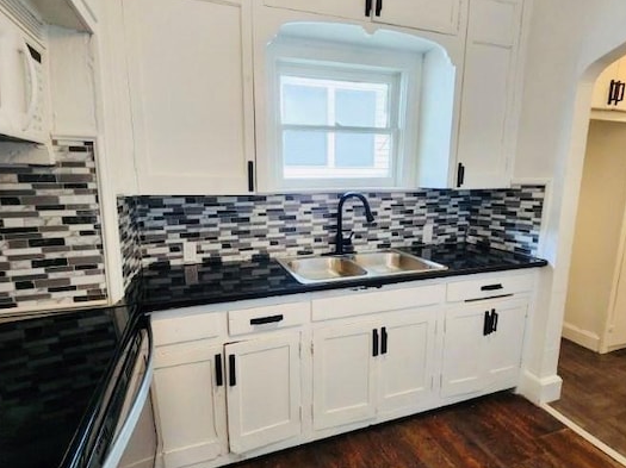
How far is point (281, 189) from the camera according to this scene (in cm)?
197

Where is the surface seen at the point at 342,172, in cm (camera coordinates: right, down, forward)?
(19, -41, 226)

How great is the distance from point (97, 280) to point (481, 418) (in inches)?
85.3

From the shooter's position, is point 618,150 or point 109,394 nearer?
point 109,394

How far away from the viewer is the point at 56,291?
1.24 metres

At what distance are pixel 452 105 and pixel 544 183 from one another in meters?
0.72

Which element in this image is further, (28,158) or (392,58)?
(392,58)

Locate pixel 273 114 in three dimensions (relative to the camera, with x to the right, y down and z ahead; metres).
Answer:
(-0.20, -0.60, 1.71)

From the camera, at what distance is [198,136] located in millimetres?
1557

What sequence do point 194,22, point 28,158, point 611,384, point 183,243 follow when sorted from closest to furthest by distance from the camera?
point 28,158 < point 194,22 < point 183,243 < point 611,384

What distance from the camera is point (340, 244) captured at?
2.15 meters

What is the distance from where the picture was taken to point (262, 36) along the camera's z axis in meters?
1.58

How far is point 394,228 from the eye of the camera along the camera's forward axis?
2.40 metres

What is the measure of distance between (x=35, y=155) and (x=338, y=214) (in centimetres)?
150

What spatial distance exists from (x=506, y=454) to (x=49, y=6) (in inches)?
104

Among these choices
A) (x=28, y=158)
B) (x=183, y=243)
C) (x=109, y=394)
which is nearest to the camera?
(x=109, y=394)

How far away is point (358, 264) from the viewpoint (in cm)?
214

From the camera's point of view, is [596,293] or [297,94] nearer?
[297,94]

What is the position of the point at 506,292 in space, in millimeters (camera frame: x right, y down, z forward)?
(1155, 351, 2055)

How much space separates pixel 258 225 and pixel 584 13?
6.90ft

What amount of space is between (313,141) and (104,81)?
1.19m

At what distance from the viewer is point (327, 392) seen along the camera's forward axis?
172 cm

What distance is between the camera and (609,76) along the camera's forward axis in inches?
88.6
